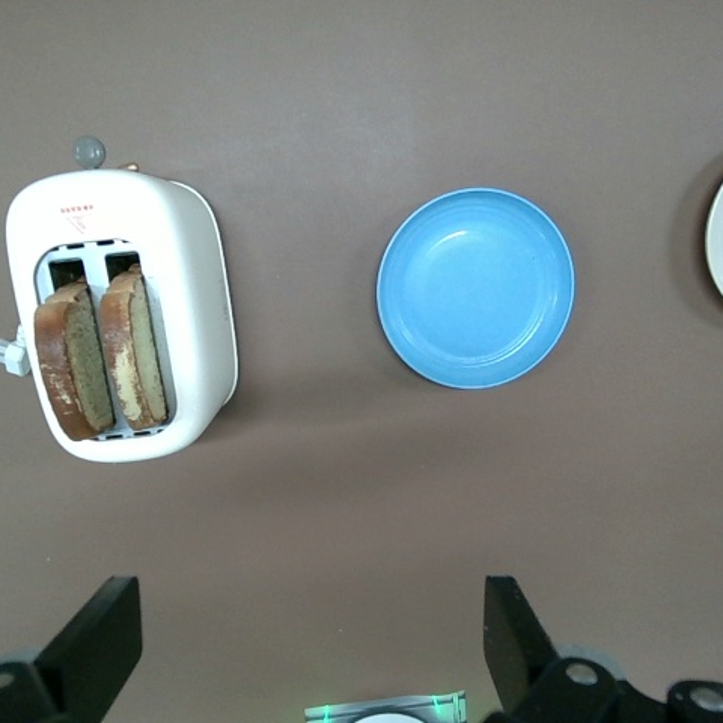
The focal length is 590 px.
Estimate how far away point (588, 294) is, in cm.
60.8
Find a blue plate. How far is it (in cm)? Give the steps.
Location: (475, 285)
Endpoints: (475, 189), (475, 387)
Size in pixels = 387 - 189 = 198 px
Real size ≈ 19.8 cm
Depth = focal length * real size / size in pixels = 590 * 19.8 / 198 = 59.0 cm
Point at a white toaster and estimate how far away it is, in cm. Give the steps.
Location: (91, 225)
Endpoints: (104, 170), (144, 458)
Size in pixels = sqrt((144 - 104)^2 + (458 - 170)^2) = 291 px
Real size ≈ 21.7 cm
Depth = focal length * real size / size in pixels = 590 * 21.7 / 291 = 44.0 cm
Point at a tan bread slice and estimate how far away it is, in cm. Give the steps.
Location: (67, 339)
Endpoints: (57, 291), (85, 438)
Size in pixels = sqrt((85 - 57)^2 + (438 - 291)^2) = 150 px
Real size ≈ 10.3 cm
Depth = focal length * real size / size in pixels = 590 * 10.3 / 150 = 40.5 cm
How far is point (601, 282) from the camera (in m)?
0.607
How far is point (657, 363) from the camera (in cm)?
62.7
